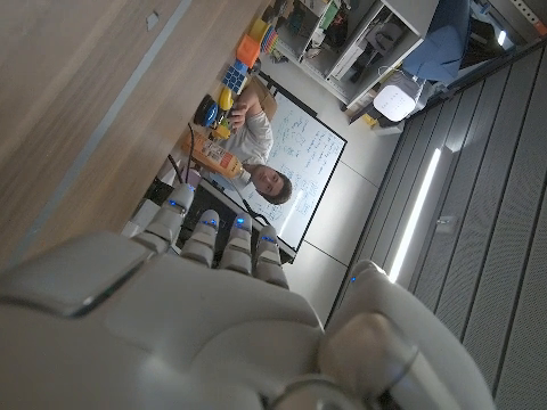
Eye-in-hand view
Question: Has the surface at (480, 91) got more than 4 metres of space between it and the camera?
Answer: No.

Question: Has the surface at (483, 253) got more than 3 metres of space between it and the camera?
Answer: No.

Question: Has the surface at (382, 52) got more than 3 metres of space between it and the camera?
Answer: No.

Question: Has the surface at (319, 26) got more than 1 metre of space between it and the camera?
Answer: Yes.

